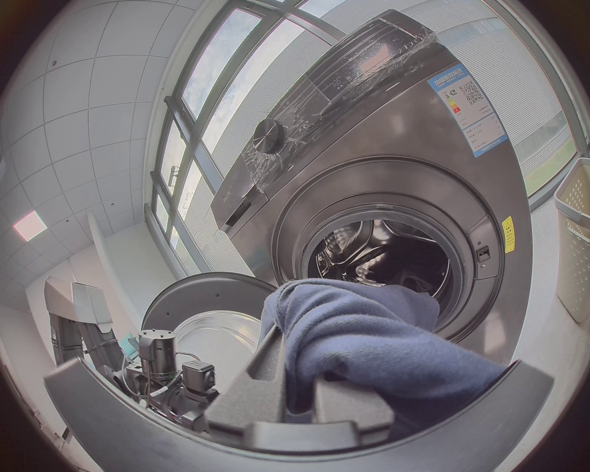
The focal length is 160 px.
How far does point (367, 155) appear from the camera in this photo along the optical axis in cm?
18.7

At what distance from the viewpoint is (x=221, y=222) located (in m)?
0.397

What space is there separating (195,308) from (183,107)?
7.396 ft

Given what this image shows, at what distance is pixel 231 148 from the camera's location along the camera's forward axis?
1267 millimetres

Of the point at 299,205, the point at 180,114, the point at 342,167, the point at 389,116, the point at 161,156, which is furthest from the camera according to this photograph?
the point at 161,156

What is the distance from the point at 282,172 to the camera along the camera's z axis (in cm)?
25.7

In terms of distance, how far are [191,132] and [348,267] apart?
6.676 ft

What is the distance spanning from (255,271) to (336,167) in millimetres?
346

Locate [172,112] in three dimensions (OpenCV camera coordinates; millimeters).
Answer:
(-1500, -1509, 1334)

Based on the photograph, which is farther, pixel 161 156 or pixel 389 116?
pixel 161 156

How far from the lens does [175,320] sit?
0.905ft

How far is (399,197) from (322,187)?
0.115 m

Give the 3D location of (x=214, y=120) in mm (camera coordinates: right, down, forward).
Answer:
(-785, -1121, 1237)

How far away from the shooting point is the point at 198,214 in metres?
1.943

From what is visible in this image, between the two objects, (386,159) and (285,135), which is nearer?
(386,159)

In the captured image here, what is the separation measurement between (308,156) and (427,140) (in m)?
0.164

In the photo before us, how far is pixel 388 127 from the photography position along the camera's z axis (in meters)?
0.156

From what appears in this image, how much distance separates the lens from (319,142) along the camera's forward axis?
0.677 feet

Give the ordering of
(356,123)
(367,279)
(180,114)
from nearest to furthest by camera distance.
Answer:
1. (356,123)
2. (367,279)
3. (180,114)

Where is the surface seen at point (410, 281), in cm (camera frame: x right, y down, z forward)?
(28.3, 11.4, 32.9)

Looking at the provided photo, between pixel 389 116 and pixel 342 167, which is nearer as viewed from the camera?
pixel 389 116

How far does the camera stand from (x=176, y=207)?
7.363 ft

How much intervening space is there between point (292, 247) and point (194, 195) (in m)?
2.040
